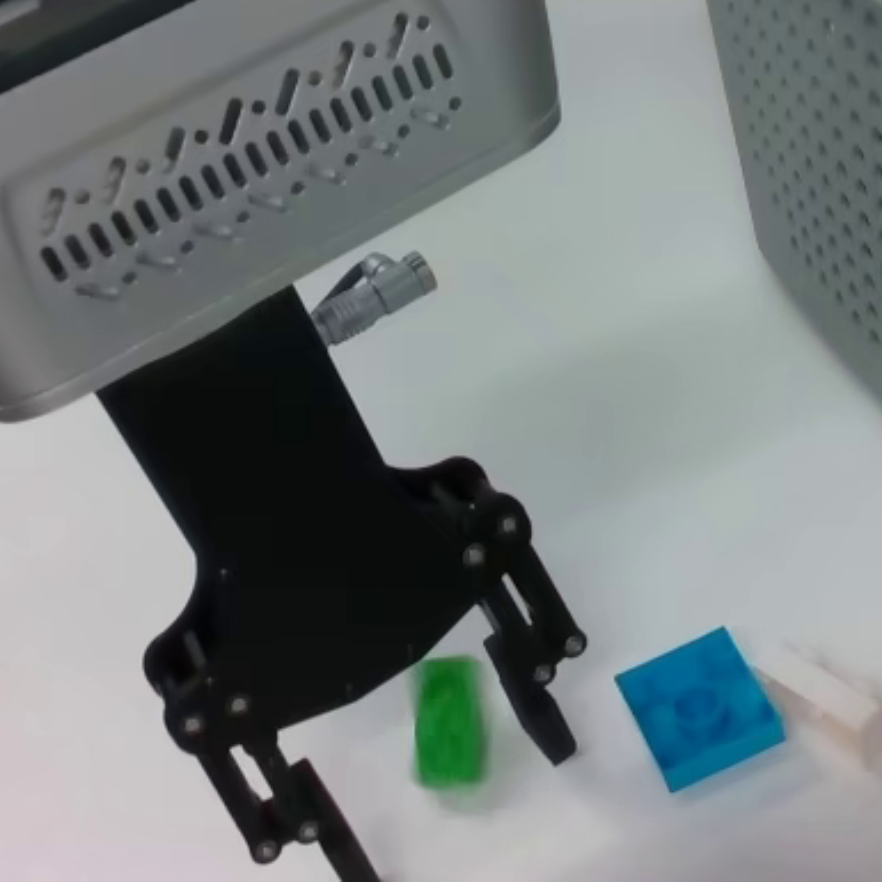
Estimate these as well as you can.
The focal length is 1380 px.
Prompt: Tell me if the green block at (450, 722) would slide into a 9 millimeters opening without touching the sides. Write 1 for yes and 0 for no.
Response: 0

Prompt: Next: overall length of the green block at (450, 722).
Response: Based on the photo, the length of the green block at (450, 722) is estimated at 34 millimeters.

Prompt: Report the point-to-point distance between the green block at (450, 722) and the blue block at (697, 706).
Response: The distance separating the green block at (450, 722) and the blue block at (697, 706) is roughly 62 millimeters.

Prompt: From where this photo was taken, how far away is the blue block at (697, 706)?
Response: The blue block at (697, 706) lies at roughly 340 millimeters from the camera.

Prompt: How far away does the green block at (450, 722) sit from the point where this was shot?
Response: The camera sees the green block at (450, 722) at a depth of 351 millimeters.

